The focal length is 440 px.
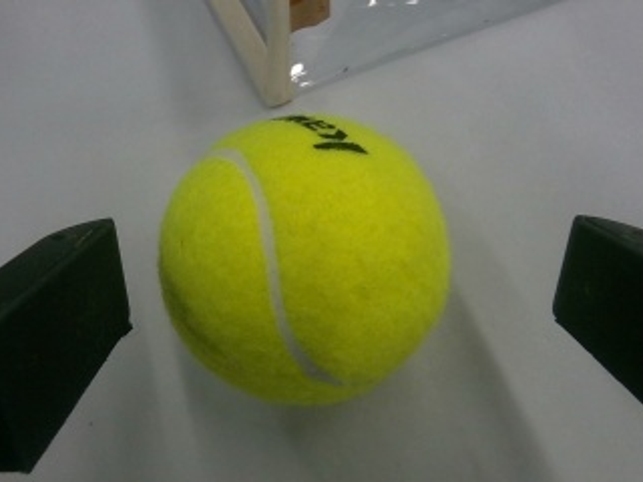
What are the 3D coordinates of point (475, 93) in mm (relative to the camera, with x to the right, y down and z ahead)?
(58, -56, 167)

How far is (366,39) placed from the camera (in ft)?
0.60

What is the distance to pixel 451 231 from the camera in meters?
0.14

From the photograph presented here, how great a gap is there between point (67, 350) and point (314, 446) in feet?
0.24

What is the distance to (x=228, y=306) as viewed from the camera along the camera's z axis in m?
0.08

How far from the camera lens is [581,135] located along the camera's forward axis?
0.518ft

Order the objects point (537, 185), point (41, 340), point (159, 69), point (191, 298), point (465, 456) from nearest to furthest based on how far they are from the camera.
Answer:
point (41, 340) < point (191, 298) < point (465, 456) < point (537, 185) < point (159, 69)

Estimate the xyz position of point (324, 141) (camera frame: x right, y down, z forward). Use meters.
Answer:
(0.001, -0.019, 0.084)

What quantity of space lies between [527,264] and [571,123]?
0.199 feet

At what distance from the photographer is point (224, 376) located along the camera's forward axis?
0.297 feet

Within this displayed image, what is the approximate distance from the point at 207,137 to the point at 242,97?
2.2 cm

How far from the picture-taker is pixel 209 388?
12.6 centimetres

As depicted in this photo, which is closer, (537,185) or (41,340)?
(41,340)

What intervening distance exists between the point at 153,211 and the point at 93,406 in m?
0.06

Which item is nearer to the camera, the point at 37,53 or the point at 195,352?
the point at 195,352

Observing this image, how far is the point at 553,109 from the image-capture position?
16.3 cm

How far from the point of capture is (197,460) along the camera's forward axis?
0.12m

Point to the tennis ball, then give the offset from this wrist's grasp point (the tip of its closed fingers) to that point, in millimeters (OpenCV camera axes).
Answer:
[306,258], offset (-8, -4, -38)
